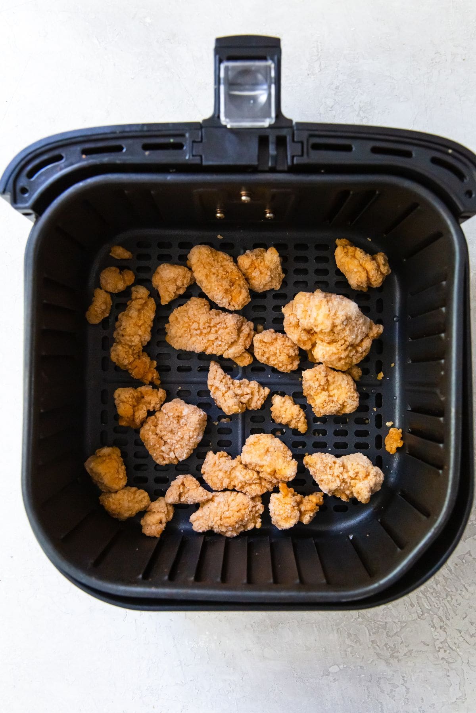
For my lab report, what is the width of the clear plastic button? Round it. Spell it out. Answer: three centimetres
